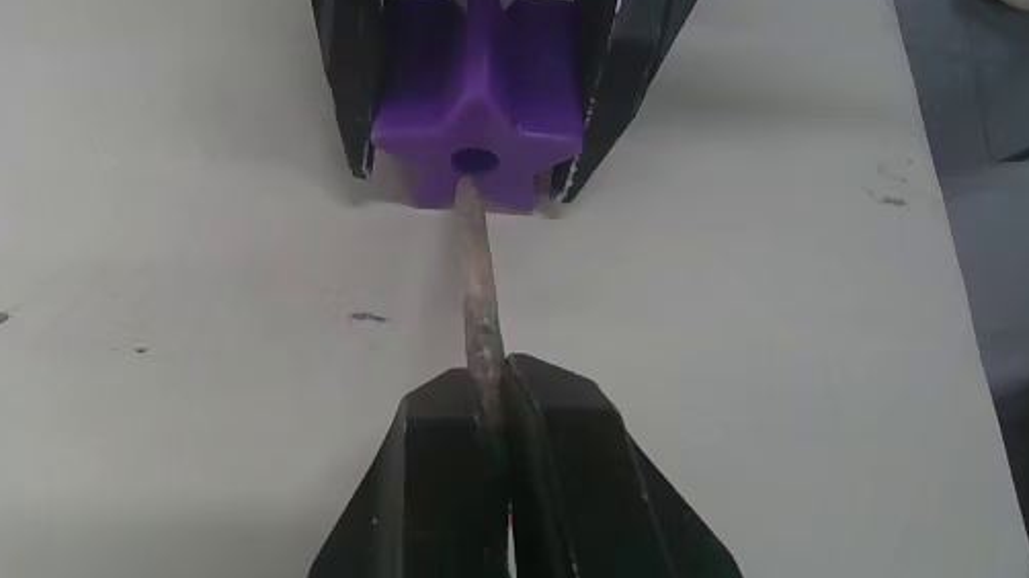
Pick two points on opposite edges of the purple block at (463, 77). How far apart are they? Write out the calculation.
Actual span ≈ 2.9 cm
Opposite edges: (387, 76), (578, 80)
Span in the image = √((578 − 387)² + (80 − 76)²) = 191 px
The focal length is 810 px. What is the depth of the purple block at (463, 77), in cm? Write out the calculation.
Depth = focal length × actual span / span in the image = 810 × 2.9 / 191 = 12.3 cm
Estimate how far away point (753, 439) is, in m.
0.123
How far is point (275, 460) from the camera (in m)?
0.119
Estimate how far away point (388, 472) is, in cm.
7.5
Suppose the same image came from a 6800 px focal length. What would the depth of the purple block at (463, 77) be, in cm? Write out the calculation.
Depth = focal length × actual span / span in the image = 6800 × 2.9 / 191 = 103.2 cm
